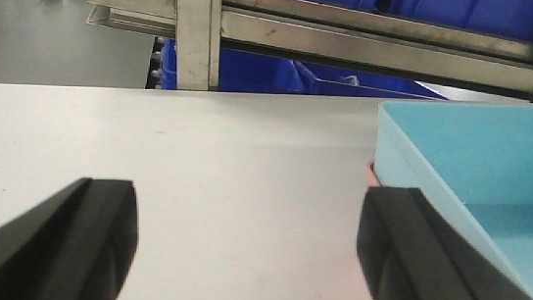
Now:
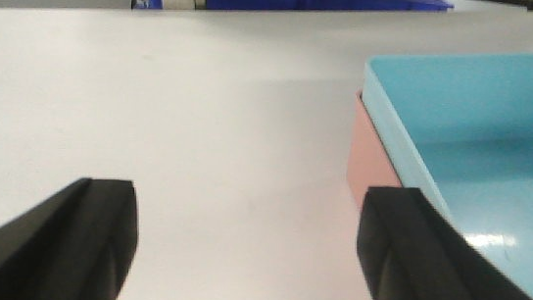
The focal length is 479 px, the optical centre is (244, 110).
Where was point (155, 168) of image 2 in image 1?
[162, 235]
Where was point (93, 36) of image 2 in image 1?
[109, 110]
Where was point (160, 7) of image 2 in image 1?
[174, 88]
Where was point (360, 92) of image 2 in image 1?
[371, 160]
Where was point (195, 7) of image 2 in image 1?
[208, 88]
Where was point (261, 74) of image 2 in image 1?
[271, 149]
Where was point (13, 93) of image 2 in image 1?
[27, 159]
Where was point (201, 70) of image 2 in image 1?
[212, 143]
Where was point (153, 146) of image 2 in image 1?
[162, 214]
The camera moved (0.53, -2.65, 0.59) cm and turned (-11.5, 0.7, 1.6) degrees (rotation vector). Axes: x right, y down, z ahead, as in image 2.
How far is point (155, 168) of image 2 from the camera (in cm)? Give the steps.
Match in image 1: (162, 235)
Lens distortion: small
With the camera's turn undone = (162, 235) rotated by (11.5, -0.7, -1.6) degrees = (161, 139)
Parallax in y = 139 - 168 = -29 px
Pixels from centre = 139 - 110 = 29 px
Depth = (focal length * move down - pixels from centre * move ahead) / parallax = (479 * (-2.65) - 29 * 0.59) / (-29) = (-1269.35 - 17.11) / (-29) = -1286.46 / (-29) = 44.4 cm
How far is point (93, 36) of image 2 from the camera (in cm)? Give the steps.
Match in image 1: (109, 110)
Lens distortion: small
With the camera's turn undone = (109, 110) rotated by (11.5, -0.7, -1.6) degrees = (99, 16)
Parallax in y = 16 - 36 = -20 px
Pixels from centre = 16 - 110 = -94 px
Depth = (focal length * move down - pixels from centre * move ahead) / parallax = (479 * (-2.65) - (-94) * 0.59) / (-20) = (-1269.35 - (-55.46)) / (-20) = -1213.89 / (-20) = 60.7 cm
